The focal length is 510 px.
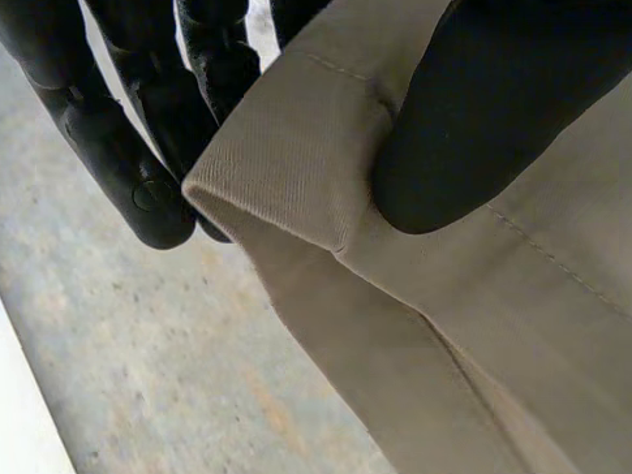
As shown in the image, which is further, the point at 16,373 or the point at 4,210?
the point at 4,210

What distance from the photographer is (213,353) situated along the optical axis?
0.560 meters

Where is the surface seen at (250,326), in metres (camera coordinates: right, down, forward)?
(-0.073, 0.099, 0.561)

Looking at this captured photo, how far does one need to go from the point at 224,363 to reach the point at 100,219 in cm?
27.2

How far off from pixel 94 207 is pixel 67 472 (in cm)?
33.0

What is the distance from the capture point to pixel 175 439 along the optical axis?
0.536 meters

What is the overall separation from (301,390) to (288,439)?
1.97 inches

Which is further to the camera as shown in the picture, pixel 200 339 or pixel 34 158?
pixel 34 158

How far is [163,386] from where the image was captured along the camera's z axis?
0.560 m

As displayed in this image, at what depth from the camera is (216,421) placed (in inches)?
20.96

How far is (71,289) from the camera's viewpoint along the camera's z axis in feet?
2.094

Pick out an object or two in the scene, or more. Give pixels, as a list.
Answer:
- beige garment (546, 348)

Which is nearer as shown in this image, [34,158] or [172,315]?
[172,315]

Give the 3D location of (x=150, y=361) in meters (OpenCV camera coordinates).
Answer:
(-0.191, 0.144, 0.575)

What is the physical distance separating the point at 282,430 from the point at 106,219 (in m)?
0.361

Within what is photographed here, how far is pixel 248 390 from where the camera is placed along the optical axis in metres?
0.536

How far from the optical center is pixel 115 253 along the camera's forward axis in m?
0.641

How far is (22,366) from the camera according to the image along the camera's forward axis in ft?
1.985
